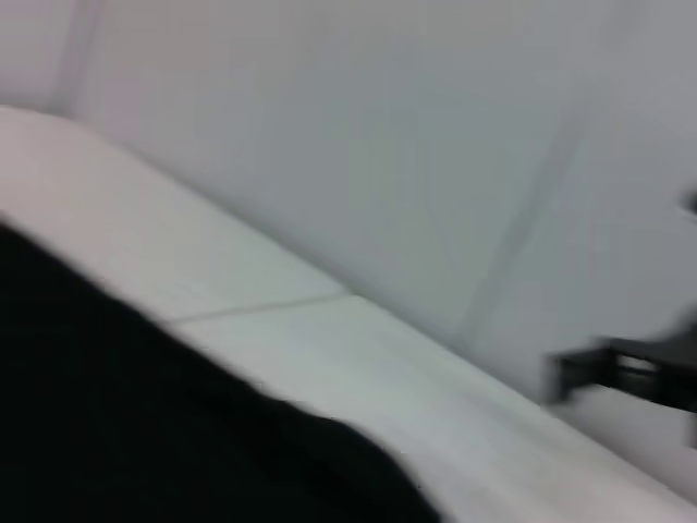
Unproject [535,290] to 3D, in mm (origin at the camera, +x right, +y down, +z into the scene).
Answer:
(259, 33, 889)

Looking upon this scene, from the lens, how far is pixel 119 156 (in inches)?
42.55

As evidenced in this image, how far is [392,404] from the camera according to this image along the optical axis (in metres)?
0.67

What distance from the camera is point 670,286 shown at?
822 mm

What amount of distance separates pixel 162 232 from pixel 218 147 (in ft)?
0.83

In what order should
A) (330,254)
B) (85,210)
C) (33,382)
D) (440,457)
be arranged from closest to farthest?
1. (33,382)
2. (440,457)
3. (85,210)
4. (330,254)

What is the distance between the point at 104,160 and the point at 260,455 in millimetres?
705

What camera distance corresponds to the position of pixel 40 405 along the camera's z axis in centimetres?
41.4

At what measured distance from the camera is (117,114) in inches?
43.21

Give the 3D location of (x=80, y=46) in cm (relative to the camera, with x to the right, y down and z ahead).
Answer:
(-42.8, -36.0, 109.7)

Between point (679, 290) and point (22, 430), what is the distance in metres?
0.74

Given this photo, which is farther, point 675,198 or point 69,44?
point 69,44

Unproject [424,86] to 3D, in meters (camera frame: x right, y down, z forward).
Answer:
(0.114, -0.247, 0.918)

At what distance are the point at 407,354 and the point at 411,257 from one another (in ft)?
0.56

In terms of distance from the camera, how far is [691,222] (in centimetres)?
81.5

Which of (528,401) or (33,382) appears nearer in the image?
(33,382)

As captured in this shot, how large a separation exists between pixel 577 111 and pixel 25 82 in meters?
0.85

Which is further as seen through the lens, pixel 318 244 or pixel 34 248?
pixel 318 244

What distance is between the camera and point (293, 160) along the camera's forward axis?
1.00m

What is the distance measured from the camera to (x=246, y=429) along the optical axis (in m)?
0.48

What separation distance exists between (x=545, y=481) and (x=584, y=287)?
296 millimetres

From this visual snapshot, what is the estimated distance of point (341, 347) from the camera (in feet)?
2.46

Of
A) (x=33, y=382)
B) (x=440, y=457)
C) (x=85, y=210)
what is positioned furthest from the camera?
(x=85, y=210)
